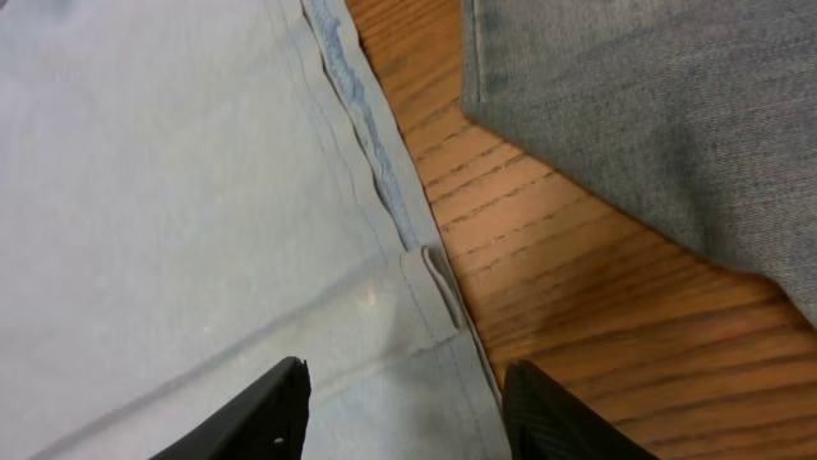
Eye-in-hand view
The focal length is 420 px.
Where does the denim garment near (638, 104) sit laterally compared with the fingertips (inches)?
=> 2.7 right
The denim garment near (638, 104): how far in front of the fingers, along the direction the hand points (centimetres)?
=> 5.3
